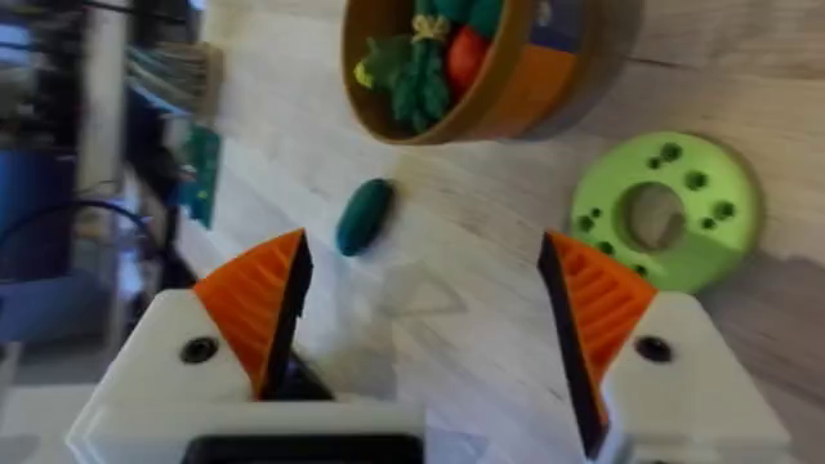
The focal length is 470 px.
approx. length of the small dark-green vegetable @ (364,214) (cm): 8.1
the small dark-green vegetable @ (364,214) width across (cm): 4.1
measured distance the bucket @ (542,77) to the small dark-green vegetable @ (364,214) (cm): 21.8
